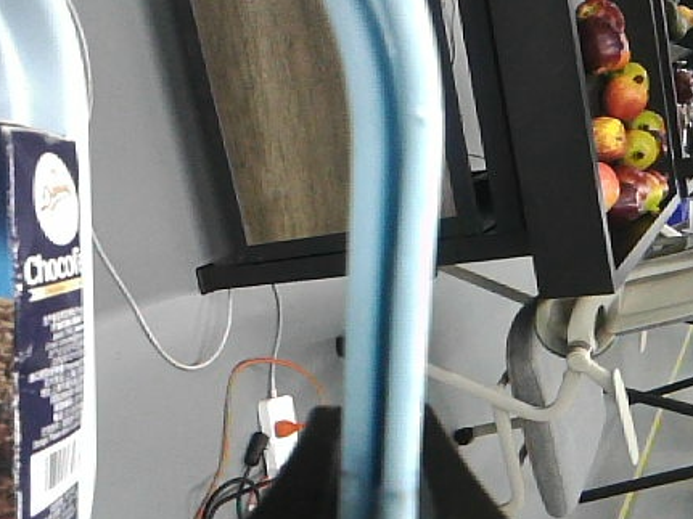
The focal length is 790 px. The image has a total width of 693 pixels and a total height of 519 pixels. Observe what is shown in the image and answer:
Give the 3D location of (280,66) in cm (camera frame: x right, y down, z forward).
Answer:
(-11.1, -32.6, 134.7)

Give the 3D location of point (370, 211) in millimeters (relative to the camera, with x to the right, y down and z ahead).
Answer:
(3, -5, 84)

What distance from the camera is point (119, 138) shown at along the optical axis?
133.8 centimetres

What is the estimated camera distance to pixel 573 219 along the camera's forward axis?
1.078 m

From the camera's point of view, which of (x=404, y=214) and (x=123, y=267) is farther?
(x=123, y=267)

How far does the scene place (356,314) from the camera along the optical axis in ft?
0.288

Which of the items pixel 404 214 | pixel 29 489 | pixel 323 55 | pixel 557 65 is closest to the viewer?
pixel 404 214

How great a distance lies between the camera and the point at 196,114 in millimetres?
1494

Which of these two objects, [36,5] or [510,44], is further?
[510,44]

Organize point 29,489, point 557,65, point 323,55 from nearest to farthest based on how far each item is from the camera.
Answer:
point 29,489 < point 557,65 < point 323,55

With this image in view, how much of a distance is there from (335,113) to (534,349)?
2.400ft

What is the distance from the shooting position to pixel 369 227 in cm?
8.5

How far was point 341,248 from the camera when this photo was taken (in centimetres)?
132.4

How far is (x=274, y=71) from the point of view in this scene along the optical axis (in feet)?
4.444

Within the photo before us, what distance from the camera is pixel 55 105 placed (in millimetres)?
223

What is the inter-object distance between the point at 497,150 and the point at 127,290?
2.156 ft

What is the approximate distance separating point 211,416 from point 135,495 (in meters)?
0.215

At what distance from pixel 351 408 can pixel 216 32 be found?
1.380 m

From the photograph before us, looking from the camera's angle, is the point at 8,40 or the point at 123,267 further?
the point at 123,267

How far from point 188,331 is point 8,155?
1292 mm

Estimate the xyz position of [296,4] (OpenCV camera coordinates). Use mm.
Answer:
(-81, -418, 1304)

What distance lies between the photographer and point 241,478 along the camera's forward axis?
61.07 inches

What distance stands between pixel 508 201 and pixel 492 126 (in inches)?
4.40
